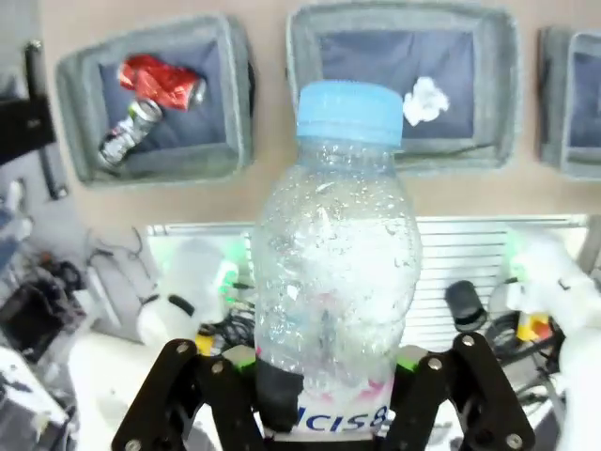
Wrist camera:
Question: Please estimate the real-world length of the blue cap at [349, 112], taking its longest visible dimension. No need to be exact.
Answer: 3cm

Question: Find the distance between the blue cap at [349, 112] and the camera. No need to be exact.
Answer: 9cm

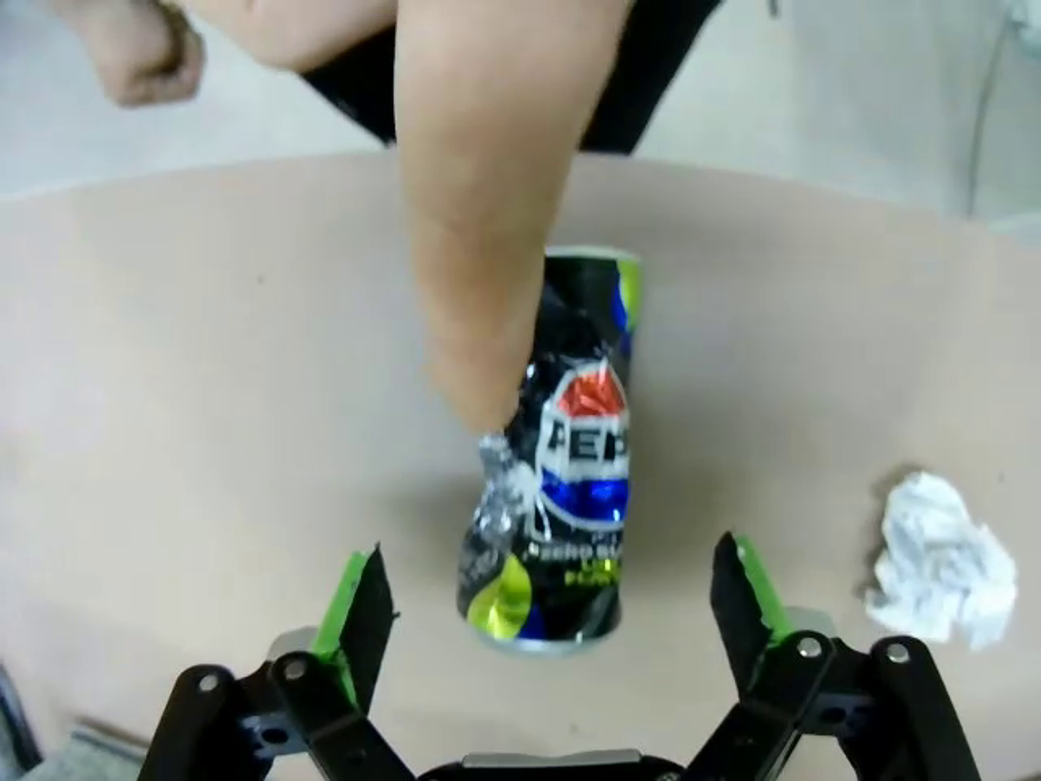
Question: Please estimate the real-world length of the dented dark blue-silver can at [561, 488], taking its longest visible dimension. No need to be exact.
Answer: 10cm

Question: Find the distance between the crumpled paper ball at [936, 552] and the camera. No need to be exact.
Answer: 16cm

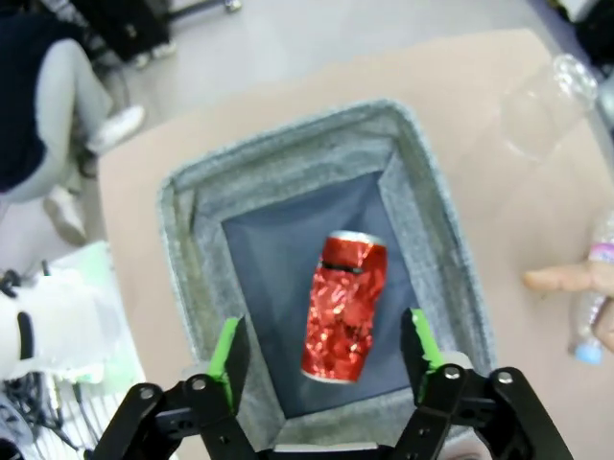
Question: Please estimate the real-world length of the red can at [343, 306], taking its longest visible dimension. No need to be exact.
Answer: 12cm

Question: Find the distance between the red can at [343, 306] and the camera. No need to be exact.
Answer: 28cm

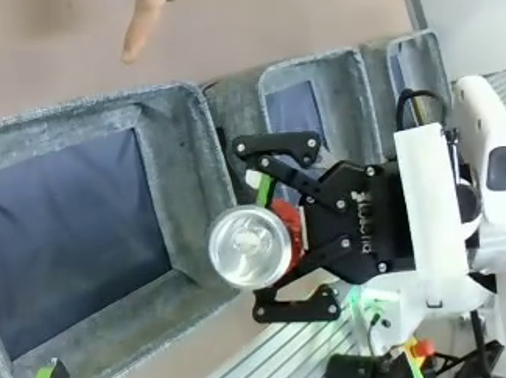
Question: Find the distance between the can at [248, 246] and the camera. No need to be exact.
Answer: 33cm

